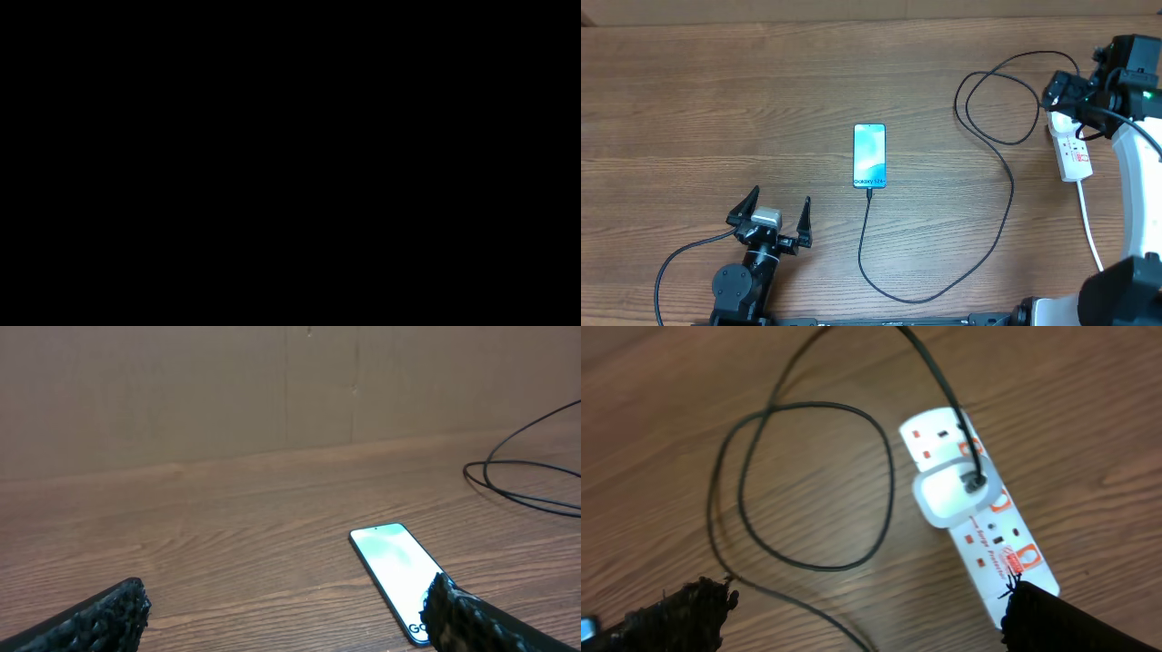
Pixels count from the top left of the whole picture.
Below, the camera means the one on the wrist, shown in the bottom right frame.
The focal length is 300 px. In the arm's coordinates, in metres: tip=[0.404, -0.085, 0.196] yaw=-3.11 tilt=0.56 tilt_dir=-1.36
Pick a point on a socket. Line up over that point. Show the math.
Socket: at (991, 536)
Spot straight below the gripper: (892, 546)
Error right in the picture ≈ 0.088 m
Error up in the picture ≈ 0.012 m
Picture right, in the arm's axes = (cos(yaw), sin(yaw)) = (cos(-3.11), sin(-3.11)) = (-1.000, -0.032)
Picture up, in the arm's axes = (-sin(yaw), cos(yaw)) = (0.032, -1.000)
Move = error right × picture right + error up × picture up = 0.088 × (-1.000, -0.032) + 0.012 × (0.032, -1.000) = (-0.088, -0.015) m
Goal = tip + move = (0.404, -0.085) + (-0.088, -0.015) = (0.316, -0.100) m
Distance to move = √((-0.088)² + (-0.015)²) = 0.089 m
Lined up to begin with (within 0.02 m)? 0.089 ≥ 0.02, so no
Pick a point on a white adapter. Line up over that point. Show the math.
White adapter: at (953, 495)
Spot straight below the gripper: (892, 546)
Error right in the picture ≈ 0.051 m
Error up in the picture ≈ 0.045 m
Picture right, in the arm's axes = (cos(yaw), sin(yaw)) = (cos(-3.11), sin(-3.11)) = (-1.000, -0.032)
Picture up, in the arm's axes = (-sin(yaw), cos(yaw)) = (0.032, -1.000)
Move = error right × picture right + error up × picture up = 0.051 × (-1.000, -0.032) + 0.045 × (0.032, -1.000) = (-0.050, -0.047) m
Goal = tip + move = (0.404, -0.085) + (-0.050, -0.047) = (0.354, -0.132) m
Distance to move = √((-0.050)² + (-0.047)²) = 0.069 m
Lined up to begin with (within 0.02 m)? 0.069 ≥ 0.02, so no
